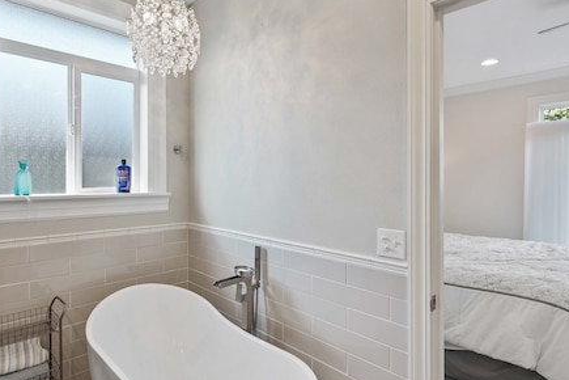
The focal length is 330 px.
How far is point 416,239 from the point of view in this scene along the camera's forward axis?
1280mm

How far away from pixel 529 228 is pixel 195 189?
4028 mm

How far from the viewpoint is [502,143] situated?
450cm

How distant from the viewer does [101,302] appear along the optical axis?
1.85m

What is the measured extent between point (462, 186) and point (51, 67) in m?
4.84

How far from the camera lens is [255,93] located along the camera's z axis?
1.92 metres

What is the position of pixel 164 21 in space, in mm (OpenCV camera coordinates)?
(-496, -685, 1332)

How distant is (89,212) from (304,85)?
145cm

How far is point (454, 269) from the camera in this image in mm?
2467

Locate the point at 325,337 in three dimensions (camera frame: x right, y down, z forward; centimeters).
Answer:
(18, 70, 160)

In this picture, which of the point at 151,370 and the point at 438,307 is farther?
the point at 151,370

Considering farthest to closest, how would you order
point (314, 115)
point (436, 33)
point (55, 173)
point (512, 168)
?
1. point (512, 168)
2. point (55, 173)
3. point (314, 115)
4. point (436, 33)

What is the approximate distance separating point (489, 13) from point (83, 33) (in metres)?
2.93

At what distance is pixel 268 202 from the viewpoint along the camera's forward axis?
1.87 m

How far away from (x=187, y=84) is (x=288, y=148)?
1.13 meters

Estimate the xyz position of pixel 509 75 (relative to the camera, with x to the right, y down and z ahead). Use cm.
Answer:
(270, -138, 428)

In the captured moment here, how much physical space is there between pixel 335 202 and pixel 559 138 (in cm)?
393

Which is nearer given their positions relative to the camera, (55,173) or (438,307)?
(438,307)

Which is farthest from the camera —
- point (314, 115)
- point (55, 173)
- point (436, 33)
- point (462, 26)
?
point (462, 26)

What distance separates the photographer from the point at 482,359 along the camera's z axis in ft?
7.31

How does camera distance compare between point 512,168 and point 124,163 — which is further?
point 512,168

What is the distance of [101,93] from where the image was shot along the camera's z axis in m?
2.12

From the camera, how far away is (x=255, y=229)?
195 centimetres
